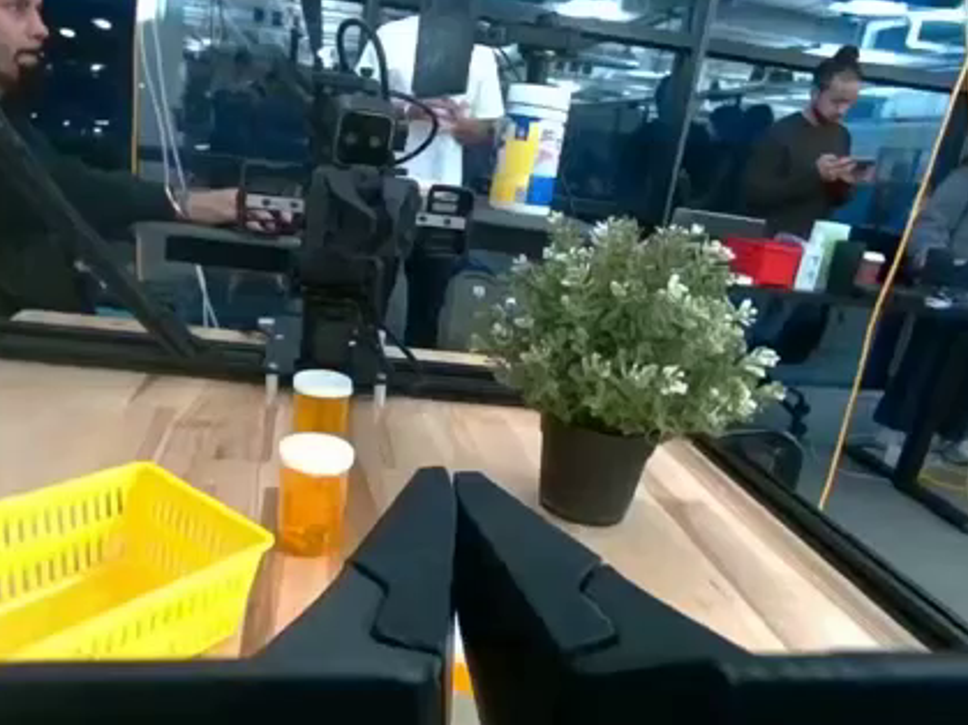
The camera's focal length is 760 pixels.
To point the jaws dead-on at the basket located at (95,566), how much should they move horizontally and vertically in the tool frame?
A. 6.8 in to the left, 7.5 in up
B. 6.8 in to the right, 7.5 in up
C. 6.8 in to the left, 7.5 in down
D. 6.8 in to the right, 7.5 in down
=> C
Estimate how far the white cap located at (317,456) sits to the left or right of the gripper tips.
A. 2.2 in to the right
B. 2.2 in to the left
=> B
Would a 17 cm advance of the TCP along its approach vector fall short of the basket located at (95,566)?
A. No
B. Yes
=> B
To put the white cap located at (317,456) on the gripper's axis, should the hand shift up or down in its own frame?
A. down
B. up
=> A
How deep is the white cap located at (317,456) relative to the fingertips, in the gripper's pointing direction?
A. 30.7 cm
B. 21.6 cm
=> A
